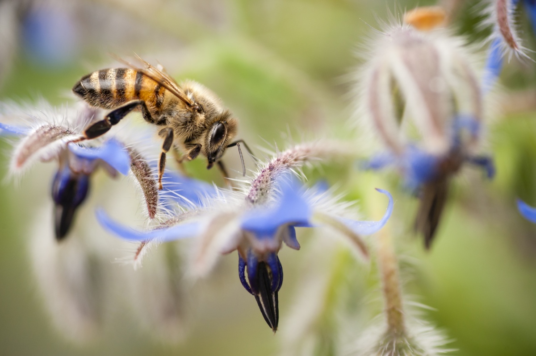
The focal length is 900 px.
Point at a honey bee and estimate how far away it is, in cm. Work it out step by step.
Pixel: (164, 110)
Edge pixels: (80, 80), (249, 149)
Size in pixels = sqrt((249 - 80)^2 + (149 - 80)^2) = 183 px
Physical size: about 1.6 cm
Depth = focal length * physical size / size in pixels = 900 * 1.6 / 183 = 7.9 cm
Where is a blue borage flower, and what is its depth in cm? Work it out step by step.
Pixel: (260, 233)
Edge pixels: (107, 229), (386, 221)
Size in pixels = sqrt((386 - 107)^2 + (229 - 221)^2) = 279 px
Physical size: about 2.0 cm
Depth = focal length * physical size / size in pixels = 900 * 2.0 / 279 = 6.5 cm
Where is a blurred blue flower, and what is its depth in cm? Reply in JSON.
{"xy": [429, 162], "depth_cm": 6.7}
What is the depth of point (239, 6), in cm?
10.3
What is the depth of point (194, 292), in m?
0.087
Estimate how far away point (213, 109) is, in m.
0.079
